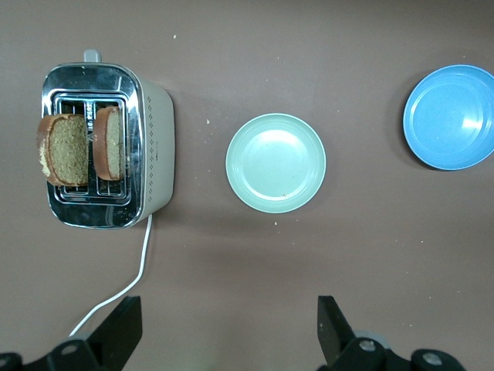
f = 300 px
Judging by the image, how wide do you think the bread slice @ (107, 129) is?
4.3 cm
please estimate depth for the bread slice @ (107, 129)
40.8 cm
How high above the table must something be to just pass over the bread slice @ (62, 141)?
22.9 cm
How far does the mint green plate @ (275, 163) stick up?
1.9 cm
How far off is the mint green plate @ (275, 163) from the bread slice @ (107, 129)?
32.2 cm
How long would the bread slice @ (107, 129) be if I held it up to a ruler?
10.2 cm
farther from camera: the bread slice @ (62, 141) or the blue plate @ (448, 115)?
the blue plate
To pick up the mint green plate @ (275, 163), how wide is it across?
19.6 cm
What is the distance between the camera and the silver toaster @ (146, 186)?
46.4 cm
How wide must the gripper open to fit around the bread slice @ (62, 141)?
7.3 cm
